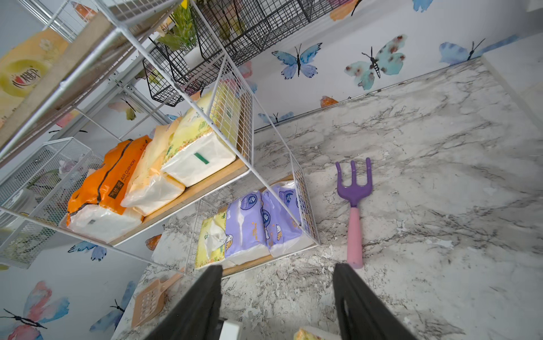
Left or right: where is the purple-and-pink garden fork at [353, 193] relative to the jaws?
right
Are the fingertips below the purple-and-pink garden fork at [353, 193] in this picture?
yes
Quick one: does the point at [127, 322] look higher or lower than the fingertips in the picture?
lower
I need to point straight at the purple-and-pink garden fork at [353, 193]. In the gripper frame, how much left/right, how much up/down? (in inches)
right: 6.6in; down: 5.3in
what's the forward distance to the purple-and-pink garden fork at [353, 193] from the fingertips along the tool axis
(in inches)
11.0in
